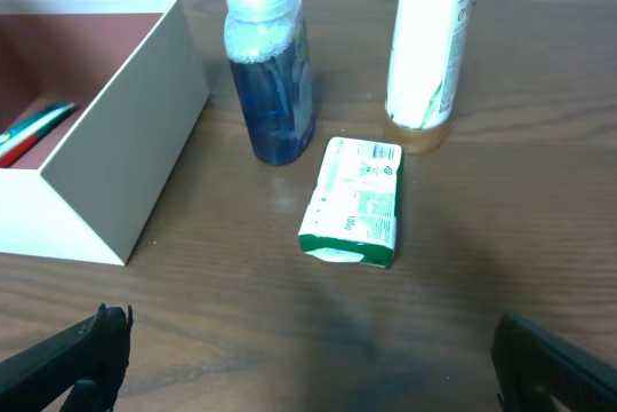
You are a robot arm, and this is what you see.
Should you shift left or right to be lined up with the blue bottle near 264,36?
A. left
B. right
A
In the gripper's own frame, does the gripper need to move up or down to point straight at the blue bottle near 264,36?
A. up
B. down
A
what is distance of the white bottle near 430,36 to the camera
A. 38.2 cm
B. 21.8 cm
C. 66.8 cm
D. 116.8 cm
B
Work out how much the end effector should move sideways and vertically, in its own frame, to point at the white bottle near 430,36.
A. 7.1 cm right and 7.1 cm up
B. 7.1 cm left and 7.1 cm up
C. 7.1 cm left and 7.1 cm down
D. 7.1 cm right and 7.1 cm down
A
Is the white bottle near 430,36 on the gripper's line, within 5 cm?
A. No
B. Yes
A
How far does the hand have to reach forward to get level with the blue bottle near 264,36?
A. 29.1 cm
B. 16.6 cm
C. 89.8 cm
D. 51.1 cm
B
